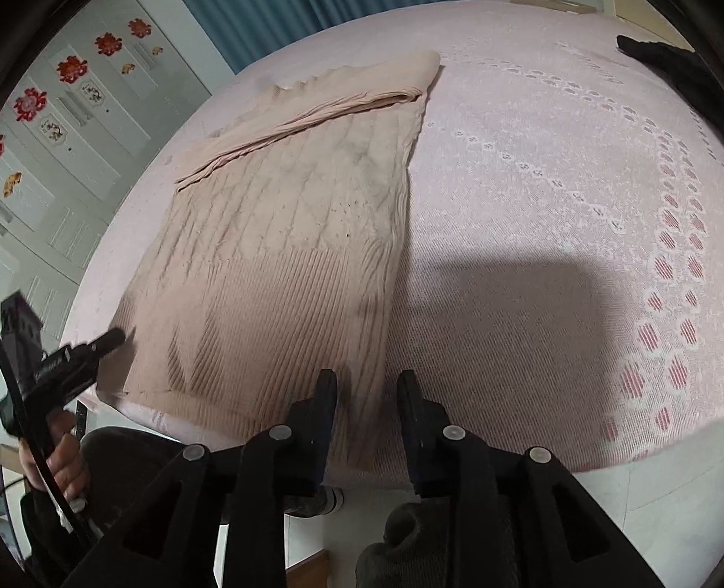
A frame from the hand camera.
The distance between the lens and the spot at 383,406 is 12.1 cm.
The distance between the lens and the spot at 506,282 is 13.2 cm.
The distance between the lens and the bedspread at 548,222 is 13.8 cm.
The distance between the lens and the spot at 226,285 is 19.0 cm.
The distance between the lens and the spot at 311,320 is 15.0 cm.
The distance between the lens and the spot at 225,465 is 6.5 cm.
